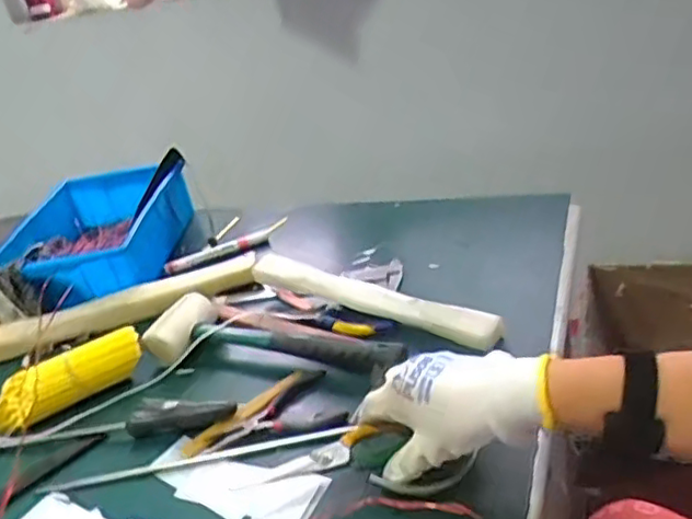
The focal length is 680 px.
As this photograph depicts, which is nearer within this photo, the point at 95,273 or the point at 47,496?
the point at 47,496

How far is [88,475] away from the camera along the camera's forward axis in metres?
0.616

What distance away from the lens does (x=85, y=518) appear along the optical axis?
573 mm

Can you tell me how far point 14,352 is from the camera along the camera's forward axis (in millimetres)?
817

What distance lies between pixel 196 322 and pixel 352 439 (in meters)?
0.285

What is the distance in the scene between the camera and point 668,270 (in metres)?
1.260

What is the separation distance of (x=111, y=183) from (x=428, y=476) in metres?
0.811

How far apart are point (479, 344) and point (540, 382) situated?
209 mm

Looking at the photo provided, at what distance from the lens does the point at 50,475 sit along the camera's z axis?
623 mm

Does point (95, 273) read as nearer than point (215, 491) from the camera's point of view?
No

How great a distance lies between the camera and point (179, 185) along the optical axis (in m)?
1.045

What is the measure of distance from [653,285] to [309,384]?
2.928ft

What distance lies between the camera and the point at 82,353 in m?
0.703

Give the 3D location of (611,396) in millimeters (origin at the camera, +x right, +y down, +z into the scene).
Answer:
(169, 87, 429)

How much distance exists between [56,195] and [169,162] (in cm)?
21.3

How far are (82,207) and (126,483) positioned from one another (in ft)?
2.121

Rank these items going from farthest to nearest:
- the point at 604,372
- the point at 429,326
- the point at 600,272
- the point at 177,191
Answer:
the point at 600,272 → the point at 177,191 → the point at 429,326 → the point at 604,372

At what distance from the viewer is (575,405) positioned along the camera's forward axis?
1.418ft

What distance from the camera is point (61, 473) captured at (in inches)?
24.56

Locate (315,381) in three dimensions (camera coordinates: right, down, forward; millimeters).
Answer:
(-29, 119, 667)

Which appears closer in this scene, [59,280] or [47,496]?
[47,496]

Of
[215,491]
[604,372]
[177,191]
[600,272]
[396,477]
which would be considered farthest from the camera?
[600,272]

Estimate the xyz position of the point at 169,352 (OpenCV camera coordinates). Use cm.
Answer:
(-18.7, 9.8, 73.0)
